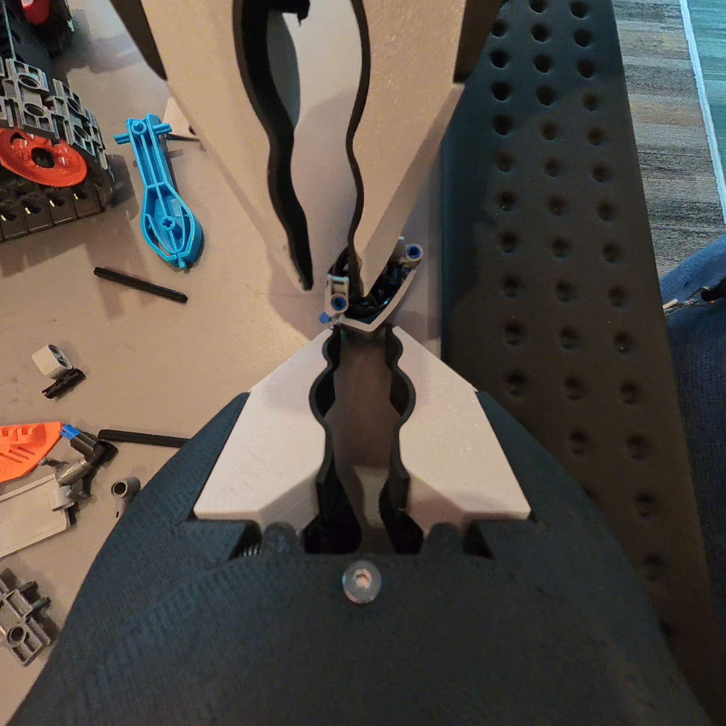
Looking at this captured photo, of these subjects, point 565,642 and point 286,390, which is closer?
point 565,642

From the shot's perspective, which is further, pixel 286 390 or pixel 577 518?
pixel 286 390

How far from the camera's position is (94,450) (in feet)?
0.44

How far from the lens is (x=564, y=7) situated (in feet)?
0.58

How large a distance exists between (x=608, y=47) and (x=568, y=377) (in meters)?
0.19

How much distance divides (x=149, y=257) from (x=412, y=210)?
14.0cm

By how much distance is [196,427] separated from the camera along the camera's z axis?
0.14 metres

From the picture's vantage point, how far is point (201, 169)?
0.17 meters

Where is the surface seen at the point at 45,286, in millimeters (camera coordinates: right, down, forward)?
(-158, -38, 158)

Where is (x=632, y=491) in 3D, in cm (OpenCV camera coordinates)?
(10.4, 4.9, 12.1)

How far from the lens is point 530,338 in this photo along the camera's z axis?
0.13m

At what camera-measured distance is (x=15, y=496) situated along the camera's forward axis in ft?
0.44

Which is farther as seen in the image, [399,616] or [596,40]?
[596,40]

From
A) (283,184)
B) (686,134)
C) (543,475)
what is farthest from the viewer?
(686,134)

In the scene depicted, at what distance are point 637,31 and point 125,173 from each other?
2732 mm

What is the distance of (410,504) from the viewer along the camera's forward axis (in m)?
0.07

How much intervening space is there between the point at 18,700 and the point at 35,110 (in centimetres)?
23.2

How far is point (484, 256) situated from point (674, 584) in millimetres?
145

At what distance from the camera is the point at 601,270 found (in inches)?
5.57

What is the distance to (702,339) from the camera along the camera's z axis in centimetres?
15.0

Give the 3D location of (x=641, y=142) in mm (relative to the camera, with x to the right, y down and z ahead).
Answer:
(1352, -1074, 1521)

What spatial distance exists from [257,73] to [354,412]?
11.8 cm

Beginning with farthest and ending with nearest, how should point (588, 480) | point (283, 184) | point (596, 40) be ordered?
point (596, 40) > point (588, 480) > point (283, 184)
